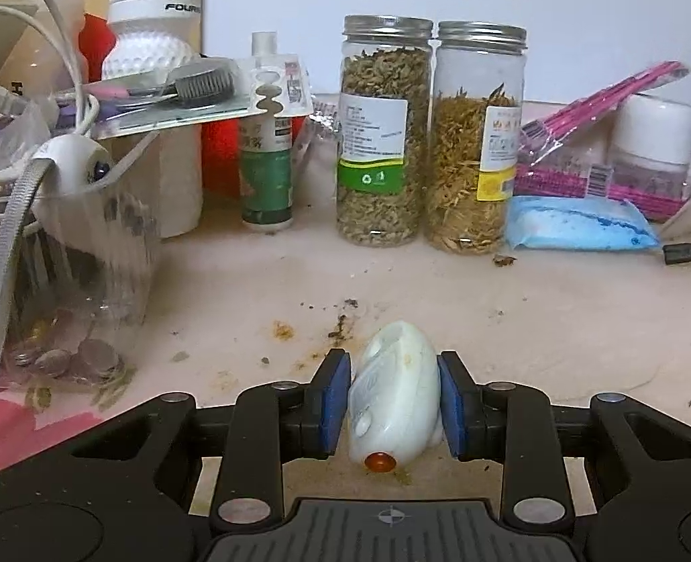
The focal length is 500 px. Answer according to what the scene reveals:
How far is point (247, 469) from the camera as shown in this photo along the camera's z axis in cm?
7.4

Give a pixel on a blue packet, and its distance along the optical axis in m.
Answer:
(579,225), 0.312 m

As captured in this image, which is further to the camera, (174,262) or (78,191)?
(174,262)

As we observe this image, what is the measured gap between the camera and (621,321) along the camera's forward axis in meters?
0.232

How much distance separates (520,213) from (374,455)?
259 millimetres

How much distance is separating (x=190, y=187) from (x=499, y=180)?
0.656 ft

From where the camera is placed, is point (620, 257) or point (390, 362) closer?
point (390, 362)

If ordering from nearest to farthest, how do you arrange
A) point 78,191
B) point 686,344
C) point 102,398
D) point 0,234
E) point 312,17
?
point 0,234 → point 78,191 → point 102,398 → point 686,344 → point 312,17

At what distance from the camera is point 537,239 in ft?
1.027

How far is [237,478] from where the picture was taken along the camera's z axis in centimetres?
7.2

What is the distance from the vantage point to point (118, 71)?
0.884ft

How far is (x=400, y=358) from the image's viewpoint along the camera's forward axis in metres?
0.132

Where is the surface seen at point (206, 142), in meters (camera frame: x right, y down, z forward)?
(-0.099, -0.096, 0.335)

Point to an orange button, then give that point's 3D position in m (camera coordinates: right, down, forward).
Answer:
(380, 462), at (0.008, 0.046, 0.121)

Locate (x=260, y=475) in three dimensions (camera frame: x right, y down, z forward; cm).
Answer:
(-1.4, 3.0, 7.3)

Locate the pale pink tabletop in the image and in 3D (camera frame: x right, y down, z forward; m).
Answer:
(629, 333), at (0.142, 0.028, 0.222)

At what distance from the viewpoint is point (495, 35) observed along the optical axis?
256 millimetres

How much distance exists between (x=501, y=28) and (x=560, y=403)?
21.0 cm

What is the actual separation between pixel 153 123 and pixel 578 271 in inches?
10.20

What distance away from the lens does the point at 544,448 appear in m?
0.076
